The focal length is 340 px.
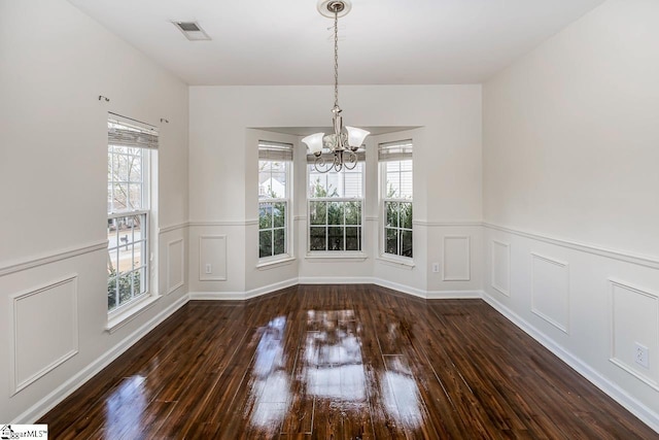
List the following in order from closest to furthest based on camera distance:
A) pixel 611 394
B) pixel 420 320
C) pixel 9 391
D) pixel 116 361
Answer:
1. pixel 9 391
2. pixel 611 394
3. pixel 116 361
4. pixel 420 320

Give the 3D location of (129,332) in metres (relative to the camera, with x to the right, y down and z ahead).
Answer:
(-1.79, 1.00, 3.06)

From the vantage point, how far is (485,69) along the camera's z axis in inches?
147

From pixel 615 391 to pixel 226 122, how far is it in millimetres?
4442

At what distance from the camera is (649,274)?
2.06 m

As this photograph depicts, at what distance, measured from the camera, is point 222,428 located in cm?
197

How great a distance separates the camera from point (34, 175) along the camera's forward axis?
6.78ft

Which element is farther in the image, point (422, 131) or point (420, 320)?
point (422, 131)

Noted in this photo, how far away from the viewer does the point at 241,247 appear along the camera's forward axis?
434 cm

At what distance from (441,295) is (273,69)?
3360 mm

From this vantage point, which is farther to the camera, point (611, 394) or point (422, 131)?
point (422, 131)

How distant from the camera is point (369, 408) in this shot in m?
2.14

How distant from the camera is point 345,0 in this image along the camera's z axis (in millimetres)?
2348

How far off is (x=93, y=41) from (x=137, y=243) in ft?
5.77

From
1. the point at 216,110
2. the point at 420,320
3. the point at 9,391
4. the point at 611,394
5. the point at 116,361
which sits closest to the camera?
the point at 9,391

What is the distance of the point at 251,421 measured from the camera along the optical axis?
2.02m

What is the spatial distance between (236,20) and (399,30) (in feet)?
4.27

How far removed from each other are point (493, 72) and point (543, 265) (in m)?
2.18

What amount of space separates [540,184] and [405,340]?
1.88 meters

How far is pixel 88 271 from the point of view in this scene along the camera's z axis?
2.54 metres

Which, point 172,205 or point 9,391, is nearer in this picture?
point 9,391

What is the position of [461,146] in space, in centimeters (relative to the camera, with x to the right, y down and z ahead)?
(166, -92, 429)

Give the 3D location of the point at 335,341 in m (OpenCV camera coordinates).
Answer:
(0.05, 1.10, 3.10)
